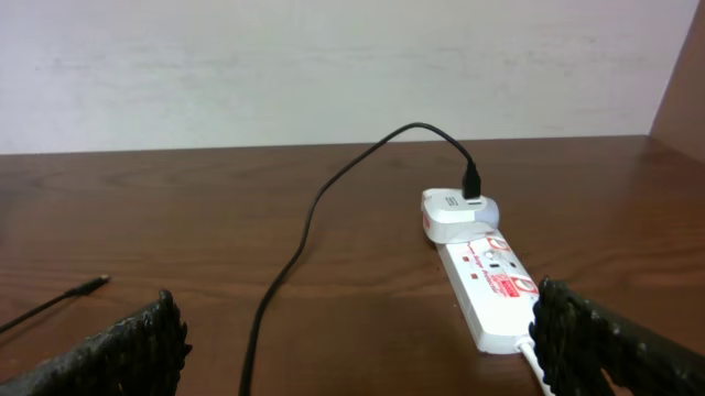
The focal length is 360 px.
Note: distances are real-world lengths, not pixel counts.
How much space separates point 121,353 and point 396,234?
1.115 ft

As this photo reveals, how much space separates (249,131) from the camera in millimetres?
604

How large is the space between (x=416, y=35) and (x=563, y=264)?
0.38 metres

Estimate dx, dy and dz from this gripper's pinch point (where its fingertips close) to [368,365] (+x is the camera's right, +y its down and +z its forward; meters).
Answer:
(0.014, 0.090, 0.168)

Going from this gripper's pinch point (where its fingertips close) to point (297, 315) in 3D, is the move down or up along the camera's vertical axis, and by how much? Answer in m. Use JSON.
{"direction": "down", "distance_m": 0.067}

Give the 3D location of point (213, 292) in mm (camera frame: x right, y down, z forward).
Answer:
(-126, 89, 329)

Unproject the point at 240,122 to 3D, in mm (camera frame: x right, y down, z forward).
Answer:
(-181, -123, 596)

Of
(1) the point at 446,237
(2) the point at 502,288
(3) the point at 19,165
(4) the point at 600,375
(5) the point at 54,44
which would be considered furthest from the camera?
(3) the point at 19,165

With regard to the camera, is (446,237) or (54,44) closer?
(446,237)

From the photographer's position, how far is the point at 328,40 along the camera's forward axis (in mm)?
537

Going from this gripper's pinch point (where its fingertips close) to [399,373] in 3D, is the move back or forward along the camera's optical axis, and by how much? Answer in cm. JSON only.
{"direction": "forward", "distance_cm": 16.2}

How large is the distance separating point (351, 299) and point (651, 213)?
0.38m

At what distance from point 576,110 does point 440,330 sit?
0.52 m

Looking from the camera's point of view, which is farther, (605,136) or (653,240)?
(605,136)

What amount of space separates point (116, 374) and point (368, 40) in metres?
0.55

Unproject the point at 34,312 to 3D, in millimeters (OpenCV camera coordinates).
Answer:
(-274, 102, 309)

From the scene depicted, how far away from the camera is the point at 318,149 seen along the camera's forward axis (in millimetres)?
601

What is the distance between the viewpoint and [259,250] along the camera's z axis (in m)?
0.38

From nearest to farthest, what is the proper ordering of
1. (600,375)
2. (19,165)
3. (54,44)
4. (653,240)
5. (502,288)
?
(600,375), (502,288), (653,240), (54,44), (19,165)

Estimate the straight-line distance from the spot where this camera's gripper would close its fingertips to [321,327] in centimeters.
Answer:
21.3

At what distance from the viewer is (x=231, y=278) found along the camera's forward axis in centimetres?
34.4

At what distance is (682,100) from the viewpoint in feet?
1.86

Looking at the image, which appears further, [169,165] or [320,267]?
[169,165]

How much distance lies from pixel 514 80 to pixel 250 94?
42.8cm

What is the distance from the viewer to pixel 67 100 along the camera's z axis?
22.31 inches

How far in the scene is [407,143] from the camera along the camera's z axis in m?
0.62

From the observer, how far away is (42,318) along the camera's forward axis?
30.8 cm
